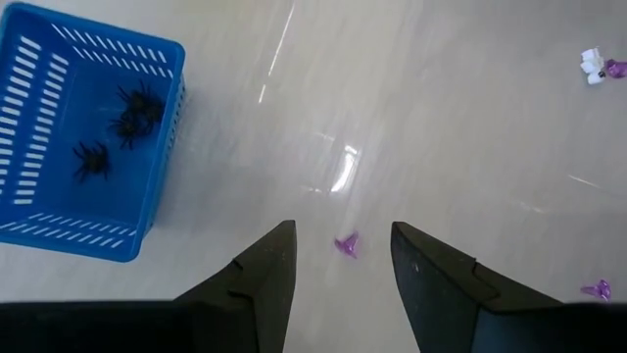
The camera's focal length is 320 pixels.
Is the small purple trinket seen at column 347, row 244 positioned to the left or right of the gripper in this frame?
right

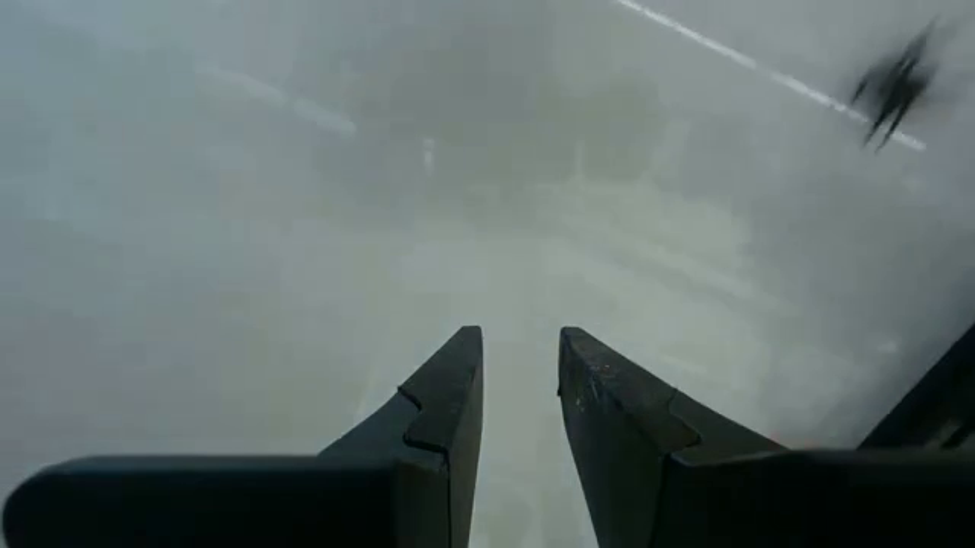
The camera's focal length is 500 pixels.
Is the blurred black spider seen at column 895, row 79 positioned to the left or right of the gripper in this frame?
right

